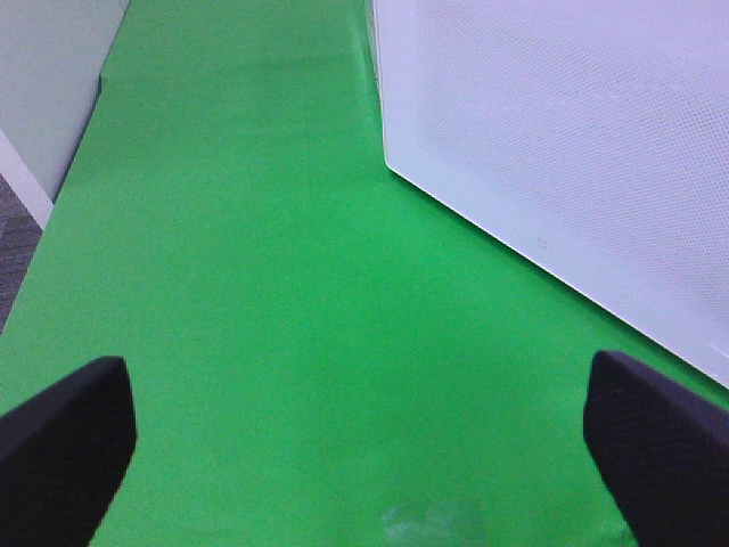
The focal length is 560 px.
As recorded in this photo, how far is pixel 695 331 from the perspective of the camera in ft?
1.204

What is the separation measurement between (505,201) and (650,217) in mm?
118

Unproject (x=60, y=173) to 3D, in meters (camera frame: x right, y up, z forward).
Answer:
(-0.337, 0.084, 0.635)

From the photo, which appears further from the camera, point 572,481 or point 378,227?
point 378,227

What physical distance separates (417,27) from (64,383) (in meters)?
0.375

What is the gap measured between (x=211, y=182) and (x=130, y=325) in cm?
17.8

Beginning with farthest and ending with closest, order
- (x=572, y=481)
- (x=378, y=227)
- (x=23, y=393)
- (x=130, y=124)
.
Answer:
(x=130, y=124) → (x=378, y=227) → (x=23, y=393) → (x=572, y=481)

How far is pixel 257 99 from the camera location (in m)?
0.678

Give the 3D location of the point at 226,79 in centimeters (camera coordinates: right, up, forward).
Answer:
(-17.3, 21.6, 71.9)

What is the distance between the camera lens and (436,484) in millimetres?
351

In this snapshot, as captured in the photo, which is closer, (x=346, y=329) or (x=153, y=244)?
(x=346, y=329)

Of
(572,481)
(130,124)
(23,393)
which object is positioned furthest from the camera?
(130,124)

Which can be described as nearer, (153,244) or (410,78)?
(410,78)

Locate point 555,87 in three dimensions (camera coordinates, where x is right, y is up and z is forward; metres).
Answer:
(0.119, 0.100, 0.349)

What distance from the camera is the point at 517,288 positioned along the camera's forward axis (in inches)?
17.73

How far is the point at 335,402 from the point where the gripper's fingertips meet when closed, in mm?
287

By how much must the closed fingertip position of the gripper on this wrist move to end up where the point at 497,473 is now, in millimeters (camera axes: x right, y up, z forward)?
(84, -108, 232)

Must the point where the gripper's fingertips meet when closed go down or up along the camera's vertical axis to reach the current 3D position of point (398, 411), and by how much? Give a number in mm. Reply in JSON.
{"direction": "down", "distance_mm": 81}

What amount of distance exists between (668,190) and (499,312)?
0.154m

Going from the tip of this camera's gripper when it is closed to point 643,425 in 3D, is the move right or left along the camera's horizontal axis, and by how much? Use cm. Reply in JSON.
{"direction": "right", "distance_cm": 5.0}

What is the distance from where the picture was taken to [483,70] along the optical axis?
0.387 m

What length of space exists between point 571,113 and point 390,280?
0.193 meters

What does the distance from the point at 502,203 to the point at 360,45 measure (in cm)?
39.3

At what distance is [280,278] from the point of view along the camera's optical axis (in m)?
0.481

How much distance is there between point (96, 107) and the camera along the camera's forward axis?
70.2cm

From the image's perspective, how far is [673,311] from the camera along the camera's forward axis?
372mm

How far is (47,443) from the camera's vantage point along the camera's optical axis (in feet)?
0.293
